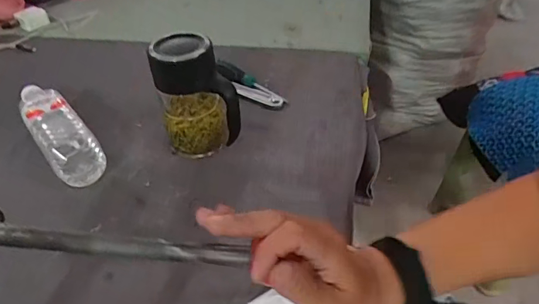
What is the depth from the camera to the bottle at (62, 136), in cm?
60.5
